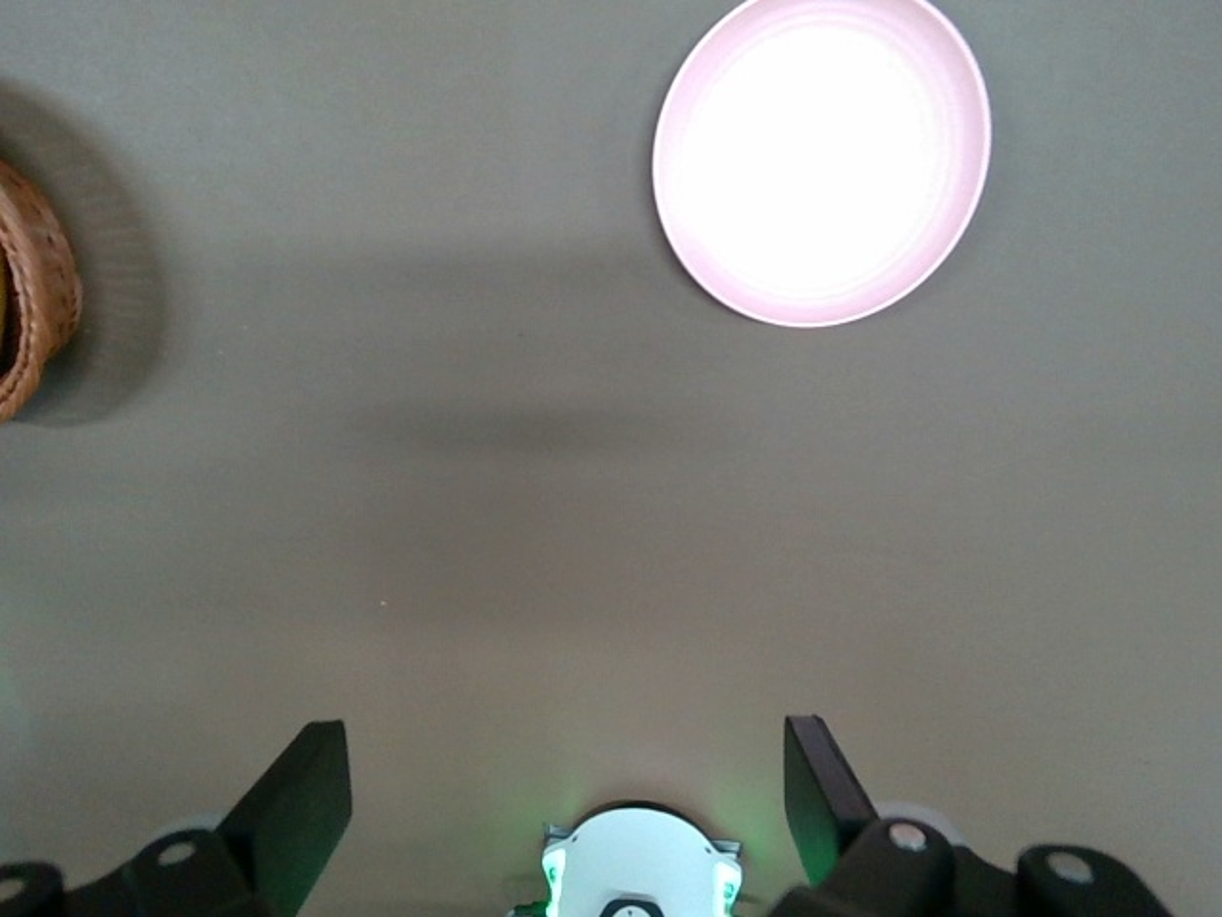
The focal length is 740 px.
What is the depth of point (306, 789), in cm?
12.9
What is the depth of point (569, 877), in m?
0.66
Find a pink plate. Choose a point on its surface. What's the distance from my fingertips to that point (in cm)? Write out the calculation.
Where the fingertips would meet: at (566, 730), depth ≈ 16.4 cm
Pink plate: at (821, 161), depth ≈ 45.0 cm
Ahead = object depth - fingertip depth = 45.0 - 16.4 = 28.6 cm
Right of the fingertips ≈ 13.7 cm
Down from the fingertips ≈ -24.3 cm
Total distance = √(ahead² + right² + down²) = √(28.6² + 13.7² + (-24.3)²) = 40.0 cm
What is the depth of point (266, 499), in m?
0.60
